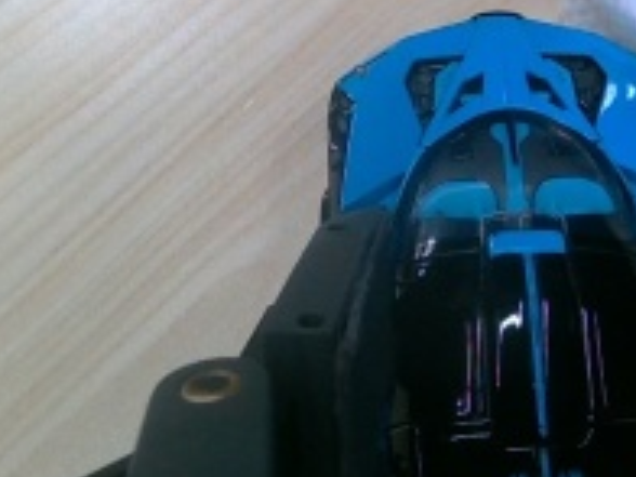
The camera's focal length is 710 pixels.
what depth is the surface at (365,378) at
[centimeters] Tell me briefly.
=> The surface at (365,378) appears at a camera distance of 7.5 centimeters.
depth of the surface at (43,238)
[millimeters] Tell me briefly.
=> The depth of the surface at (43,238) is 158 millimeters.
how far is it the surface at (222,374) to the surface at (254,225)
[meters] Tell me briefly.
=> Measured in 3D, the distance from the surface at (222,374) to the surface at (254,225) is 0.082 meters.
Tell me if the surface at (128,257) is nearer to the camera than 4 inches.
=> Nope
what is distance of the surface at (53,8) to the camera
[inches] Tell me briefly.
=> The surface at (53,8) lies at roughly 7.3 inches from the camera.
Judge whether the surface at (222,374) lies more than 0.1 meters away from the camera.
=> Nope
